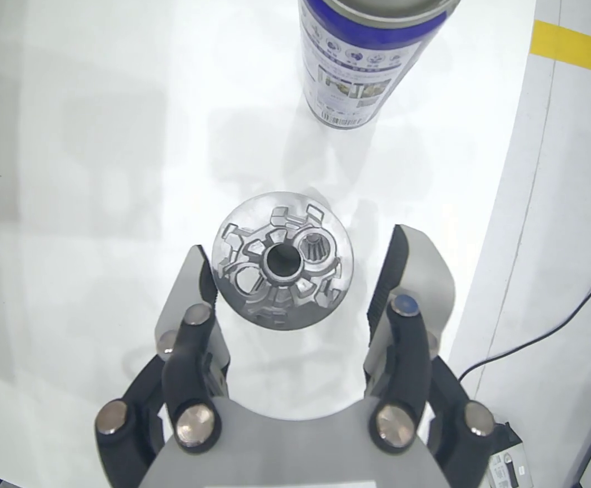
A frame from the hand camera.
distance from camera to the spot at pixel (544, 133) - 653 mm
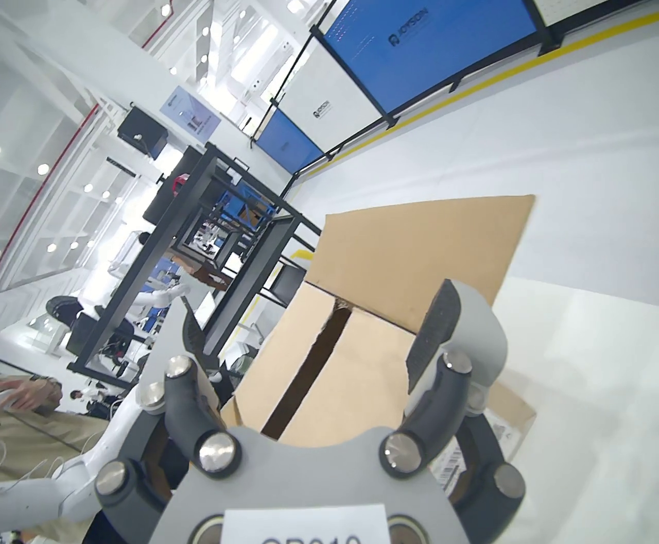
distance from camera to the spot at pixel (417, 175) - 1775 mm
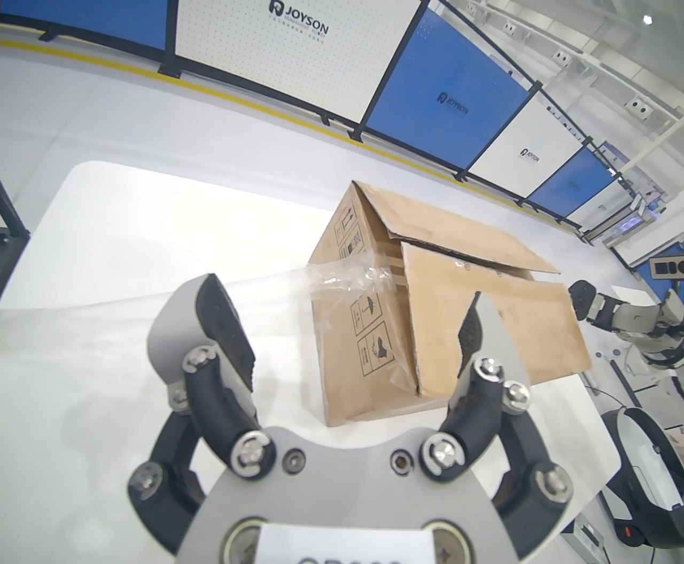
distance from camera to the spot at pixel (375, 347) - 213 mm
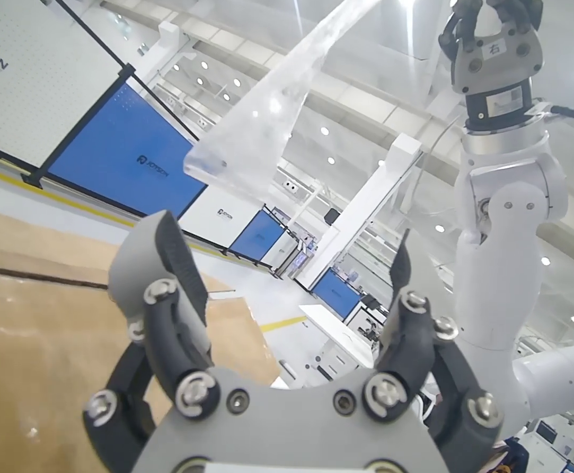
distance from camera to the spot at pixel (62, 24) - 1391 mm
